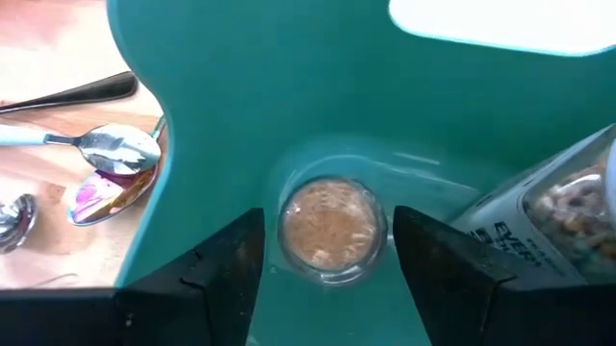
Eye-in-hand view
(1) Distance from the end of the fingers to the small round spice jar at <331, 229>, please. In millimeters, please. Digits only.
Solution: 5
